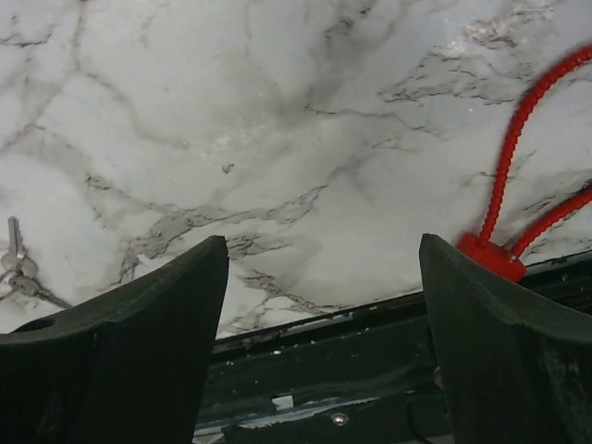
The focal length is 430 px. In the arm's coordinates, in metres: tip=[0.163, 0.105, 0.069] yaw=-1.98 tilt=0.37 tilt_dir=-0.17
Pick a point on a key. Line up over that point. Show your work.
Key: at (16, 261)
Going straight down, the gripper lands at: (338, 169)
Offset right in the image ≈ -0.190 m
Offset up in the image ≈ -0.064 m
Image right, in the arm's axes = (cos(yaw), sin(yaw)) = (cos(-1.98), sin(-1.98)) = (-0.398, -0.917)
Image up, in the arm's axes = (-sin(yaw), cos(yaw)) = (0.917, -0.398)
Move = offset right * image right + offset up * image up = -0.190 * (-0.398, -0.917) + (-0.064) * (0.917, -0.398) = (0.017, 0.200) m
Goal = tip + move = (0.163, 0.105) + (0.017, 0.200) = (0.180, 0.305) m
Length of the move = sqrt(0.017^2 + 0.200^2) = 0.201 m
Lined up before moving (within 0.02 m)? 0.201 >= 0.02, so no
